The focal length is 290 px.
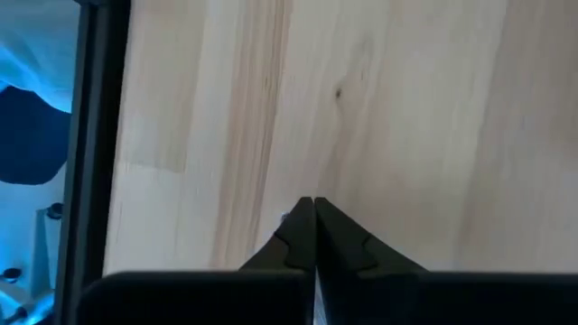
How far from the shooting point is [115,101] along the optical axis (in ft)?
0.556

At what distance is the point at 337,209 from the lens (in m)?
0.094

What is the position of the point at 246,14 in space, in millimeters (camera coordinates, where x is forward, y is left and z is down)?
(148, 21, -75)

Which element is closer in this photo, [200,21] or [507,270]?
[507,270]

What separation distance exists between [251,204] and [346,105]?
69mm

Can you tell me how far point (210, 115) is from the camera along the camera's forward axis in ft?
0.510

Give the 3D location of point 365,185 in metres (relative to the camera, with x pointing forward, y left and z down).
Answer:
(0.140, -0.037, 0.011)

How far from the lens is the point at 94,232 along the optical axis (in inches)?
6.84

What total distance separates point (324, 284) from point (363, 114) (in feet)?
0.270

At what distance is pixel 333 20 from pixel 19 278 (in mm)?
1554

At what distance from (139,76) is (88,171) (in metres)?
0.063

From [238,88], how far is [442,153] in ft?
0.338

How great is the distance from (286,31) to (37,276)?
1476 mm

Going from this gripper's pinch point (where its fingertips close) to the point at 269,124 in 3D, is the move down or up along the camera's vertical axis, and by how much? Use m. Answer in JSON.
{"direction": "up", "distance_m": 0.038}

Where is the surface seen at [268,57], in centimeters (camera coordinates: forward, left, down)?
(14.7, 0.9, -5.3)

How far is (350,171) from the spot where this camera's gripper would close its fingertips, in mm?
40

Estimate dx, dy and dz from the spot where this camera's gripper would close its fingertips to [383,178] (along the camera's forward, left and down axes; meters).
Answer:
(0.028, -0.035, -0.011)

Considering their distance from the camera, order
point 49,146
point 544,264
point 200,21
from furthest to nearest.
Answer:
point 49,146, point 200,21, point 544,264

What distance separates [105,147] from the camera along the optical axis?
0.170 m

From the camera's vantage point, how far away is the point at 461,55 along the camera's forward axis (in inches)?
5.02

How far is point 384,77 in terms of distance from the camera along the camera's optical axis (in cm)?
13.5

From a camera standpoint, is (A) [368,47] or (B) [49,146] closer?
(A) [368,47]

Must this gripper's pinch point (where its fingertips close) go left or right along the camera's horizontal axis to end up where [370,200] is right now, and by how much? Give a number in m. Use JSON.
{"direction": "right", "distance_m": 0.029}

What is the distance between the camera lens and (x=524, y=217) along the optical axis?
126 mm

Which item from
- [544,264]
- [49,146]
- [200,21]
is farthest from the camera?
[49,146]

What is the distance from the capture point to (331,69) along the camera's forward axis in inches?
5.52

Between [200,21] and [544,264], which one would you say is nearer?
[544,264]
